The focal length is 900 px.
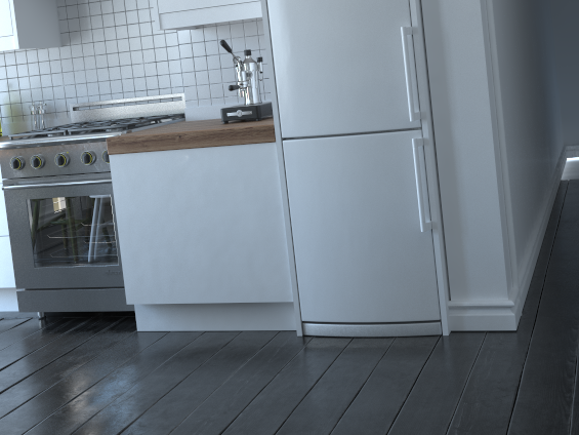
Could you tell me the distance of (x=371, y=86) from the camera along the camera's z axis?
11.3 ft

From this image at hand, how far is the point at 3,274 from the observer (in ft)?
15.2

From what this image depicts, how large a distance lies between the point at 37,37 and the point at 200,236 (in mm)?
1593

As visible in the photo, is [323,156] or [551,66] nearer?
[323,156]

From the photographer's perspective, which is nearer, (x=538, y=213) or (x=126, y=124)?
(x=126, y=124)

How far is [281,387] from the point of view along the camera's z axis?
3.24 m

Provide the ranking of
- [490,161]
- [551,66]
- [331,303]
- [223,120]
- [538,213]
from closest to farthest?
1. [490,161]
2. [331,303]
3. [223,120]
4. [538,213]
5. [551,66]

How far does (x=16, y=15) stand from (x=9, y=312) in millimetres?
1513

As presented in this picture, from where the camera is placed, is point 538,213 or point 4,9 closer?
point 4,9

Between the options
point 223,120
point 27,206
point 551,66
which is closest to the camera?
point 223,120

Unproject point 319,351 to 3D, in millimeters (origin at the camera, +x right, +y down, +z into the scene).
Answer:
(116, 511, 3571)

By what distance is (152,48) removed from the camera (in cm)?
469

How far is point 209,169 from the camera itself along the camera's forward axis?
3.78 meters

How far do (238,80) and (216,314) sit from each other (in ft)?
3.37

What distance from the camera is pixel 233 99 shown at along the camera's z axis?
175 inches

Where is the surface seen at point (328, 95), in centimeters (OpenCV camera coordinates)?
(15, -48, 352)

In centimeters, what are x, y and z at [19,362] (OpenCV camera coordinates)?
(-112, 60, 388)

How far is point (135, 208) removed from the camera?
3.94 meters

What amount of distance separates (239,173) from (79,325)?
1.20 metres

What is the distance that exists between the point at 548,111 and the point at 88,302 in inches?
147

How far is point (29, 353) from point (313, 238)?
4.43 feet

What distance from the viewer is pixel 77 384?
3.52m

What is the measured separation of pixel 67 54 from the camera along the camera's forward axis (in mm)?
4861
